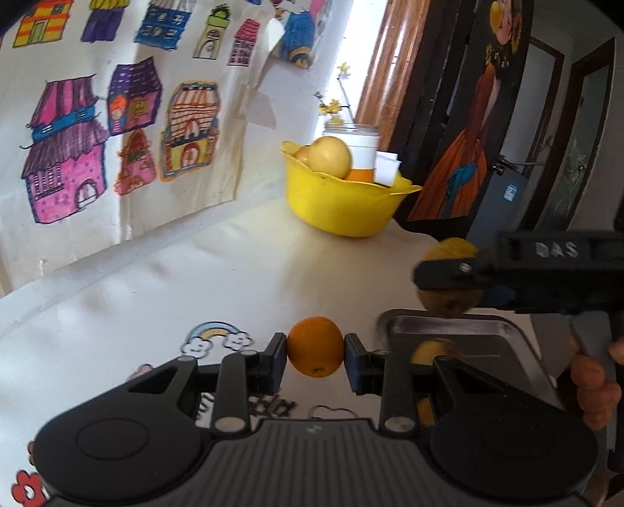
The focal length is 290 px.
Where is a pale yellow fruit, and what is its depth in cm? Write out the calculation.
Position in the image: (330, 155)
Opposite edges: (307, 149), (351, 162)
Span in pixels = √((351 − 307)² + (162 − 149)²) = 46 px
True span ≈ 5.5 cm
Depth = focal length × true span / span in pixels = 290 × 5.5 / 46 = 34.7 cm
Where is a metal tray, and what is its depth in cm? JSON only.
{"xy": [484, 343], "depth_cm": 28.0}
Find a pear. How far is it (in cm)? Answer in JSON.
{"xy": [448, 300], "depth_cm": 16.8}
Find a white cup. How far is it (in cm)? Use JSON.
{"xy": [360, 150], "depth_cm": 35.9}
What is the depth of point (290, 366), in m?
0.21
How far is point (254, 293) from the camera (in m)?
0.28
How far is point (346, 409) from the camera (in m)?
0.19
